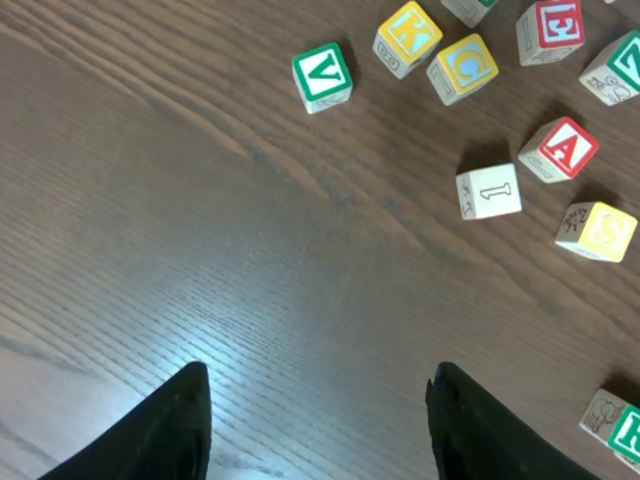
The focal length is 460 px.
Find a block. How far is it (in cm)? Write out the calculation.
Location: (407, 37)
Edges: (381, 61), (428, 19)
Apparent span = √((428 − 381)² + (61 − 19)²) = 63 px
True span ≈ 3.9 cm
Depth = focal length × true span ÷ apparent span = 460 × 3.9 ÷ 63 = 28.5 cm
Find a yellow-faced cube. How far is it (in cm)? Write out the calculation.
Location: (598, 226)
Edges: (585, 257), (607, 205)
Apparent span = √((607 − 585)² + (257 − 205)²) = 56 px
True span ≈ 3.5 cm
Depth = focal length × true span ÷ apparent span = 460 × 3.5 ÷ 56 = 28.8 cm
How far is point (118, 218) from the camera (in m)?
0.311
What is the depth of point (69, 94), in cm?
31.1
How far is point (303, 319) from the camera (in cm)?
31.2
